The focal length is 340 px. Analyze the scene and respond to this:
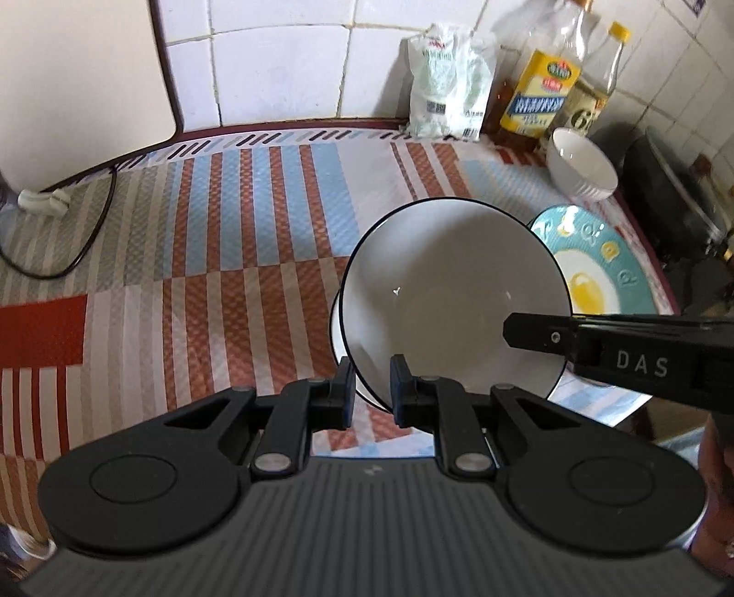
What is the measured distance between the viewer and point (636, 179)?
1.412ft

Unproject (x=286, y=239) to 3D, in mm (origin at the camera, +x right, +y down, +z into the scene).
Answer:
(-71, -41, 290)

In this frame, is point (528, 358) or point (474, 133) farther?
point (474, 133)

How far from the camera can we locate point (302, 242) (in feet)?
0.952

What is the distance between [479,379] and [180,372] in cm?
20.2

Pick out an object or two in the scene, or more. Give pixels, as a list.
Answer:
- dark pot (675, 198)

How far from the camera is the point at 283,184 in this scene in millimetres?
322

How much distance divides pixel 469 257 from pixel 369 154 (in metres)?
0.234

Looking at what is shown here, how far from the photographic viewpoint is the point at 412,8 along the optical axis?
282 millimetres

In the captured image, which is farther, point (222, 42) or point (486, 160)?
point (486, 160)

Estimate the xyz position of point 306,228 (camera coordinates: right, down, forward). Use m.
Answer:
(-0.055, -0.052, 0.299)

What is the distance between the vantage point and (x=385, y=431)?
22.5 cm

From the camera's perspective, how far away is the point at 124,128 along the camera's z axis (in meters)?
0.270

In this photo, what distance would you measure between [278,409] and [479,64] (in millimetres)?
436

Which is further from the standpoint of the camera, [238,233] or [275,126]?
[275,126]

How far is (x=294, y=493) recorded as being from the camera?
51 mm

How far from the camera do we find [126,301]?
231 mm

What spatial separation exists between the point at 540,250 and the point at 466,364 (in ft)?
0.246
